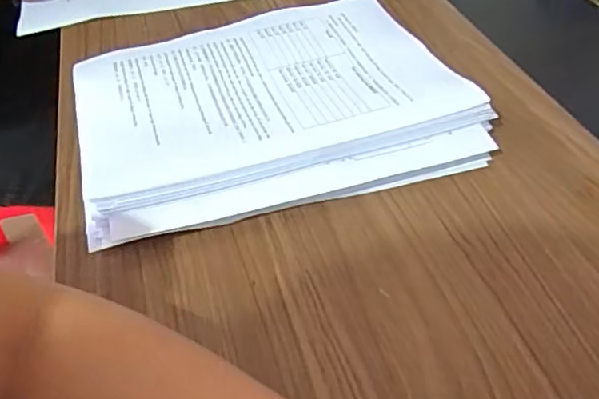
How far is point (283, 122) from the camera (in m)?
0.490
